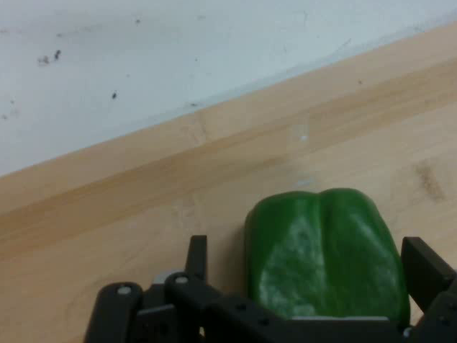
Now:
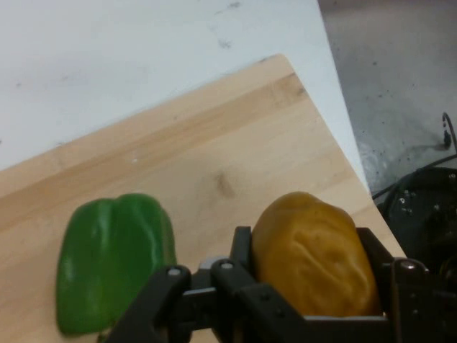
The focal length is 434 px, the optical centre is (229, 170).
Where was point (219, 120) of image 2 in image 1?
[421, 90]
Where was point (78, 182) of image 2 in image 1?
[229, 160]
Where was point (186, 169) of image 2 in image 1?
[377, 155]
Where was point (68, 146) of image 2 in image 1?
[216, 110]
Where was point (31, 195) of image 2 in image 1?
[167, 171]
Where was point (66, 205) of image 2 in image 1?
[213, 188]
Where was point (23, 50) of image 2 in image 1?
out of view
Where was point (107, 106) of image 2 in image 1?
[261, 60]
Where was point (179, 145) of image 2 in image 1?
[366, 120]
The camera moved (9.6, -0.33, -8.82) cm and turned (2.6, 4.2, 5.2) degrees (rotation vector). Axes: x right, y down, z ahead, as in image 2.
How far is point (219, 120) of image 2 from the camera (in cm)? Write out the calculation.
In image 1: (421, 90)
Lens distortion: small
With the camera's turn undone = (421, 90) rotated by (-2.6, -4.2, -5.2) degrees = (376, 97)
Shift in x = 376 - 219 = 157 px
Pixels from centre = 376 - 229 = 147 px
Depth = (focal length * move right - pixels from centre * move ahead) / shift = (434 * 9.6 - 147 * (-8.82)) / 157 = (4166.4 - (-1296.54)) / 157 = 5462.94 / 157 = 34.8 cm
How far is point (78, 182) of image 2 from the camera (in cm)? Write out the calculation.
In image 1: (229, 160)
Lens distortion: small
With the camera's turn undone = (229, 160) rotated by (-2.6, -4.2, -5.2) degrees = (197, 181)
Shift in x = 197 - 78 = 119 px
Pixels from centre = 197 - 229 = -32 px
Depth = (focal length * move right - pixels from centre * move ahead) / shift = (434 * 9.6 - (-32) * (-8.82)) / 119 = (4166.4 - 282.24) / 119 = 3884.16 / 119 = 32.6 cm
